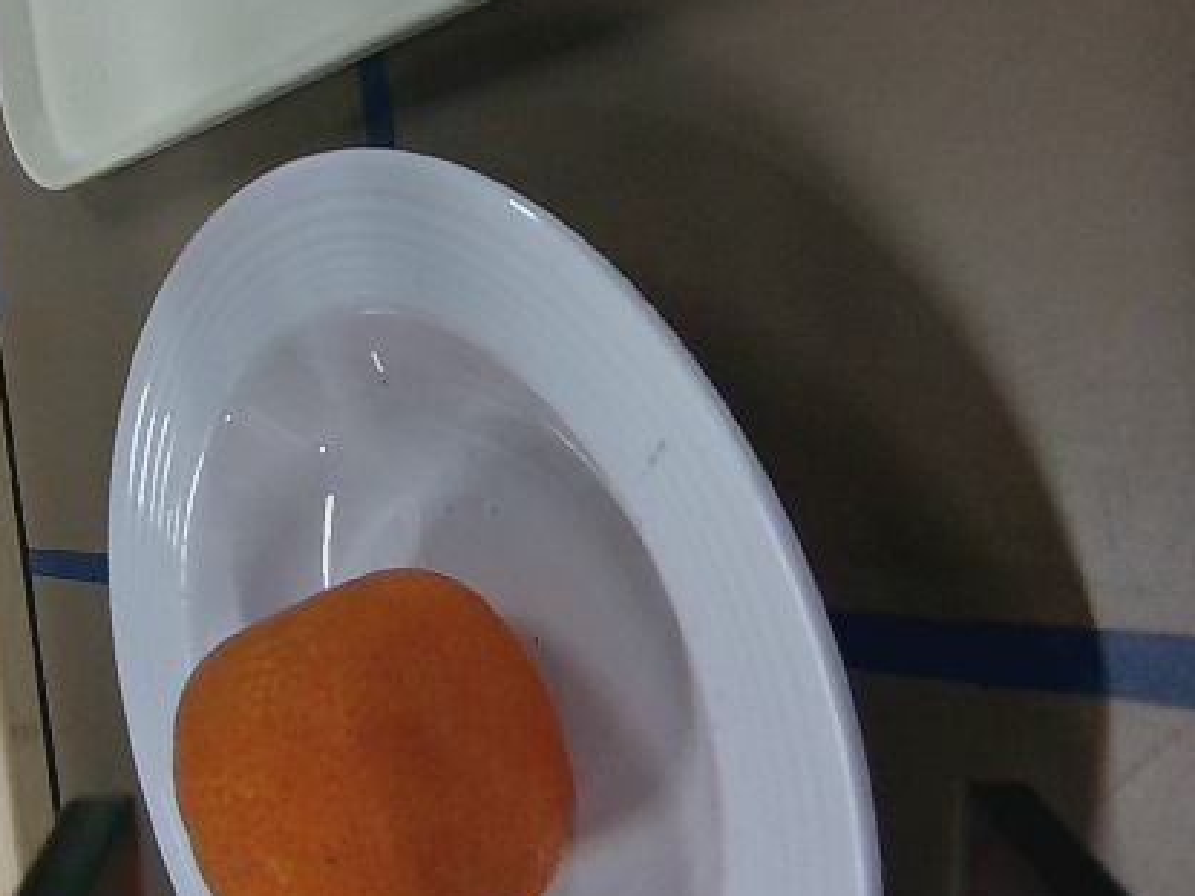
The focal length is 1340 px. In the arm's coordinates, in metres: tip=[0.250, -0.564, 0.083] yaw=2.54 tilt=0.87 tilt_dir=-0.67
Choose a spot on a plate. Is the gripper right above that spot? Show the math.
Plate: pixel (778, 626)
Spot straight below the gripper: (774, 727)
Gap right in the image ≈ 0.003 m
Gap up in the image ≈ 0.015 m
Image right, in the arm's axes = (cos(yaw), sin(yaw)) = (cos(2.54), sin(2.54)) = (-0.824, 0.566)
Image up, in the arm's axes = (-sin(yaw), cos(yaw)) = (-0.566, -0.824)
Move = gap right × image right + gap up × image up = 0.003 × (-0.824, 0.566) + 0.015 × (-0.566, -0.824) = (-0.011, -0.011) m
Goal = tip + move = (0.250, -0.564) + (-0.011, -0.011) = (0.239, -0.575) m
Length of the move = √((-0.011)² + (-0.011)²) = 0.016 m
Lined up (within 0.02 m)? 0.016 < 0.02, so yes
